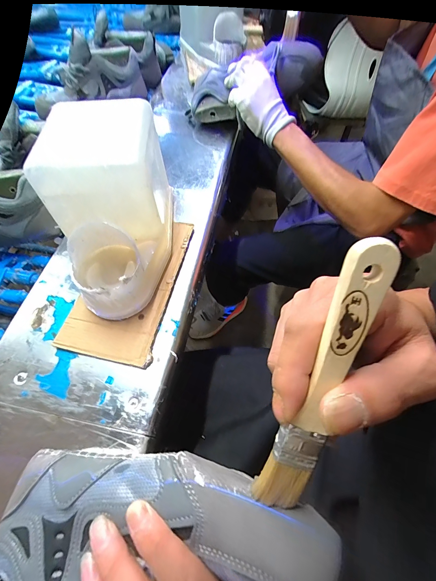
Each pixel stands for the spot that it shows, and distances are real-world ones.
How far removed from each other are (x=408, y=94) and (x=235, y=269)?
45.1 centimetres

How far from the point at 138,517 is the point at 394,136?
75.1 cm

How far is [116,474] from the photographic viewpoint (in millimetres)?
203

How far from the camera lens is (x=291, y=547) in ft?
0.510

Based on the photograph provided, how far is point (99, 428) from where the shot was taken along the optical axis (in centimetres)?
30.7

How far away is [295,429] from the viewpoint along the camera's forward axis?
149mm

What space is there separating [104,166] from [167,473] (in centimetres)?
29.8

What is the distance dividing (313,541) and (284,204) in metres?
0.871

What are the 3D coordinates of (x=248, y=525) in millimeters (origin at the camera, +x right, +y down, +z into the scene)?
(18, 139, 160)

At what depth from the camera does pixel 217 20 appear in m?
0.718

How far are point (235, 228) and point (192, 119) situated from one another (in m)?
0.849

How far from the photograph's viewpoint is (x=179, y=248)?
0.435m

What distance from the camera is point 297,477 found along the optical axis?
0.157m

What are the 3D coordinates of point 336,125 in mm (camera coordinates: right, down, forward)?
(526, -729, 1202)

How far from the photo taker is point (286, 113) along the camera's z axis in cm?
53.7

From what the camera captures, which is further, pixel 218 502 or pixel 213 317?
pixel 213 317

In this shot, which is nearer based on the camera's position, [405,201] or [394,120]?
[405,201]

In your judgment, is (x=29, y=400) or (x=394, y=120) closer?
(x=29, y=400)

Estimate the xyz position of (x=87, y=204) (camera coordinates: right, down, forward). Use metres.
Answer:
(-0.155, -0.102, 0.323)

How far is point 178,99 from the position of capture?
697mm

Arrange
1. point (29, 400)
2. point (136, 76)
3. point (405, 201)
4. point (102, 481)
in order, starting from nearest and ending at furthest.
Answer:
point (102, 481) < point (29, 400) < point (405, 201) < point (136, 76)

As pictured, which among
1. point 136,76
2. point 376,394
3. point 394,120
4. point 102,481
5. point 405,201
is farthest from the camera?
point 136,76

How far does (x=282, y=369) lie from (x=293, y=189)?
86.8cm
